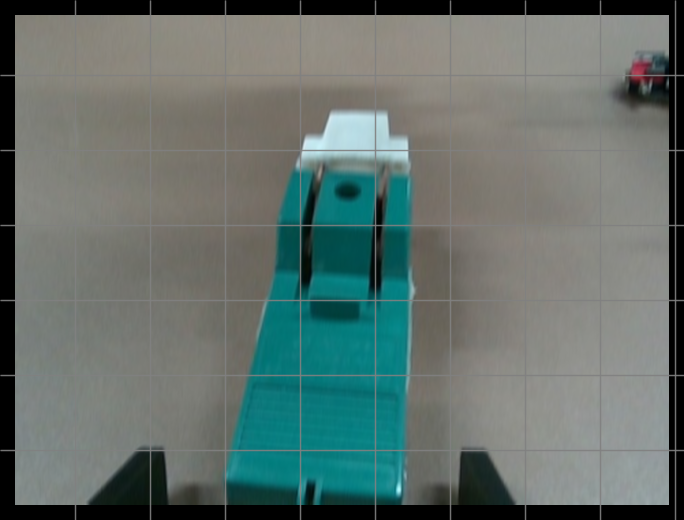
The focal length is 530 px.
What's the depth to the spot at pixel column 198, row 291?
approximately 20.4 cm

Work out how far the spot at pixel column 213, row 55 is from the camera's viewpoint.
approximately 35.5 cm

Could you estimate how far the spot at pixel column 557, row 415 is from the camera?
approximately 16.5 cm

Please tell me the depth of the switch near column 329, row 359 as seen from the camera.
approximately 14.4 cm

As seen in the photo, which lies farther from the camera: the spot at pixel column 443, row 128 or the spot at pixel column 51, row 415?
the spot at pixel column 443, row 128

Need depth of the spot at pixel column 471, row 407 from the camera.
approximately 16.8 cm

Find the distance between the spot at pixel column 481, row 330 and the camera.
approximately 19.0 cm

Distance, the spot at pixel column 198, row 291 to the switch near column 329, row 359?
approximately 8.1 cm

